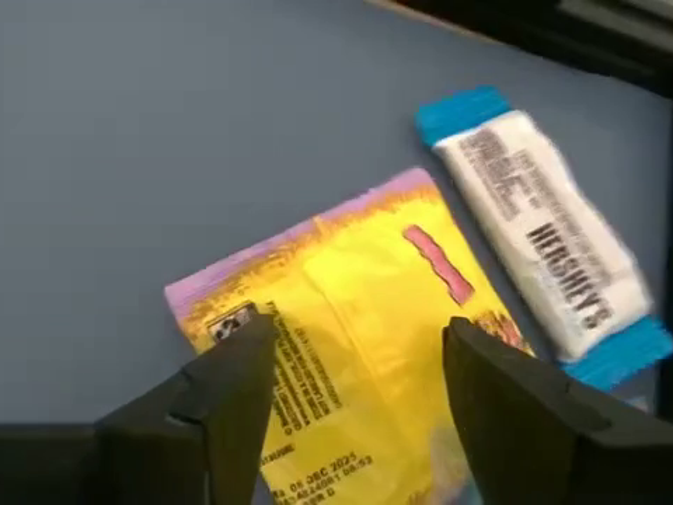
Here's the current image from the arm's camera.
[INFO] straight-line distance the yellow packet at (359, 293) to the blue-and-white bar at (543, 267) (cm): 5.0
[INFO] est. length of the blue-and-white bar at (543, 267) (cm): 9.0
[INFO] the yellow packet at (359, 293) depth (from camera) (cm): 11.5
